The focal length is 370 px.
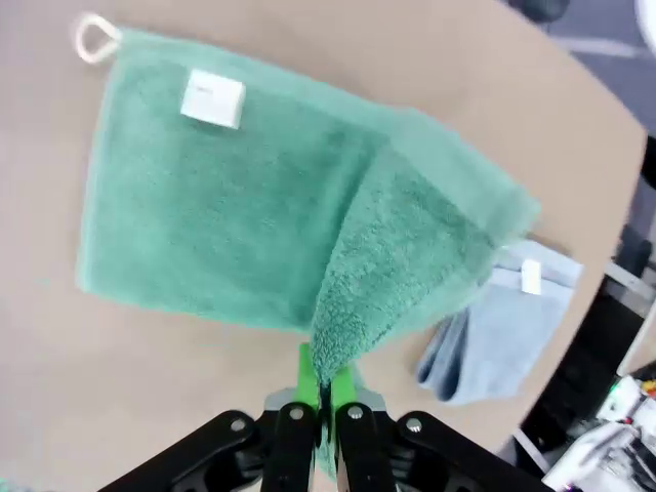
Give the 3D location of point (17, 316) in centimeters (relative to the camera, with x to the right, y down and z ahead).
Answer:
(-24.4, 4.8, 21.3)

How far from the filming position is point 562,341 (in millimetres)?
459

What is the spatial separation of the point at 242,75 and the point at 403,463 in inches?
8.45

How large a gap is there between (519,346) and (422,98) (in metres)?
0.293

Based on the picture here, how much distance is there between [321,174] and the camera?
9.63 inches

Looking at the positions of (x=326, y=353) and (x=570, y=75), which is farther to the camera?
(x=570, y=75)

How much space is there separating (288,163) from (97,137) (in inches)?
4.94

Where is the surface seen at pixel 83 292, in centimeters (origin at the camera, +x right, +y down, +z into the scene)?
(-17.8, 2.8, 22.6)

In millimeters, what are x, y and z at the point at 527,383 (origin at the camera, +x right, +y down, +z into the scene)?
(293, 192, 474)

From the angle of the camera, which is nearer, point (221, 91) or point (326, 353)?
point (326, 353)

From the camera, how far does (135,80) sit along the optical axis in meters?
0.183

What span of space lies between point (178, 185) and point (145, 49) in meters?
0.089

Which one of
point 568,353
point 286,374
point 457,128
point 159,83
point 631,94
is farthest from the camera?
point 631,94

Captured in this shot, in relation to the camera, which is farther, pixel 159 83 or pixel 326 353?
pixel 159 83

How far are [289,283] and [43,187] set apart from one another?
0.624ft

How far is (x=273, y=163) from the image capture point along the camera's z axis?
0.761 ft

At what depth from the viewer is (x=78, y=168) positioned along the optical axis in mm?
193

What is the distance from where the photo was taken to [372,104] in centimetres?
23.6

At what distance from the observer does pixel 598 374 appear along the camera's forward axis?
1.149 meters

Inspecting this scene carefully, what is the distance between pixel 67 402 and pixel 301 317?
9.26 inches

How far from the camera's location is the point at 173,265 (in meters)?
0.240

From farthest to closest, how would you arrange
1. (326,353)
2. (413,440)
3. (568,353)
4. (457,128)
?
(568,353)
(457,128)
(326,353)
(413,440)

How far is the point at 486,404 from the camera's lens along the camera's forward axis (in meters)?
0.456
